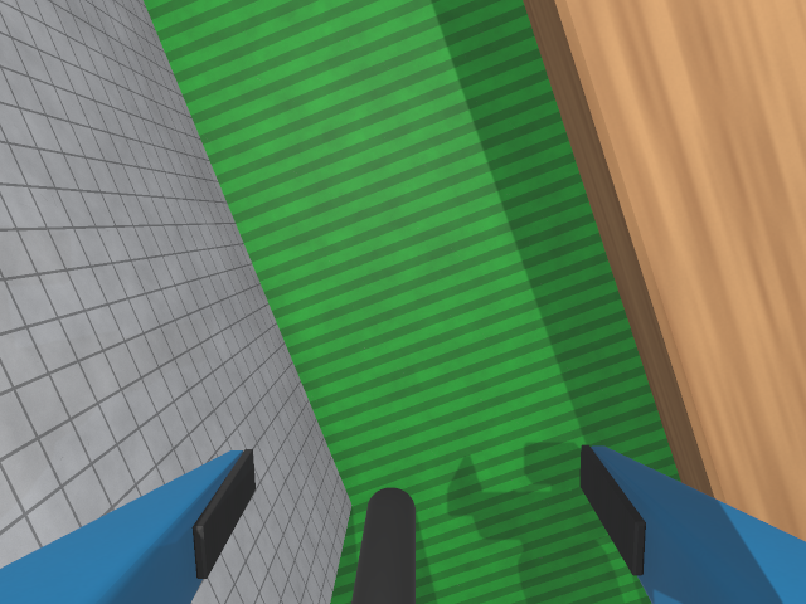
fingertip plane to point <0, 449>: 20.3 centimetres
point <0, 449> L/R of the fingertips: Left
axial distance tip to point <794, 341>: 1.8 centimetres
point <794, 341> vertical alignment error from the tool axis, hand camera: Up by 2.8 centimetres
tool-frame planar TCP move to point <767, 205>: Right by 9.1 centimetres, up by 6.4 centimetres
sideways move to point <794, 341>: Right by 10.1 centimetres
